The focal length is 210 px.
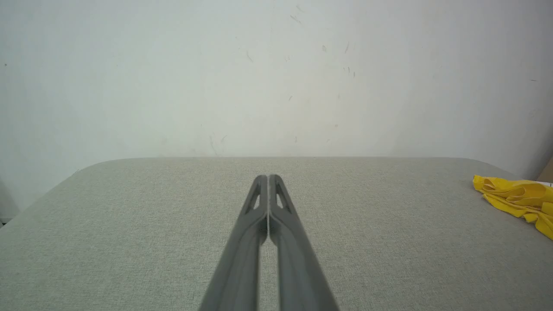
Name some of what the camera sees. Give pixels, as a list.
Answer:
- garment (516, 196)

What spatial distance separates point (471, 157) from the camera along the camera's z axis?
75.4cm

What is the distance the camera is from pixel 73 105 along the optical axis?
0.57 meters

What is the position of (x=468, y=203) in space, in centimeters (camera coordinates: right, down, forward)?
(31.3, 8.7, 33.2)

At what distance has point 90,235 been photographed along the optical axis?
0.27 meters

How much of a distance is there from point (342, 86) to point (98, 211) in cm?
61.2

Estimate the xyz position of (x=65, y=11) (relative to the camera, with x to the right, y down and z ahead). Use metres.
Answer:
(-0.500, -0.329, 0.474)

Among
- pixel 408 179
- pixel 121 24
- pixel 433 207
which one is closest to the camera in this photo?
pixel 433 207

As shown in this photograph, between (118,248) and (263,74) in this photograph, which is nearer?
(118,248)

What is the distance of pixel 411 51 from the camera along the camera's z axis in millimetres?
581

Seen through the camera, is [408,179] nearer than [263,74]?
Yes

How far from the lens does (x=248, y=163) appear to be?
1.514ft

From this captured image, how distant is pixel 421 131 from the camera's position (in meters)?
0.69

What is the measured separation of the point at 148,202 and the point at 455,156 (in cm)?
94.0

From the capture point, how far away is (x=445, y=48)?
0.58 meters

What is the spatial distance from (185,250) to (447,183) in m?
0.45

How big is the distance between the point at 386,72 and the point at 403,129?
201mm

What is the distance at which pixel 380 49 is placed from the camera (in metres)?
0.57
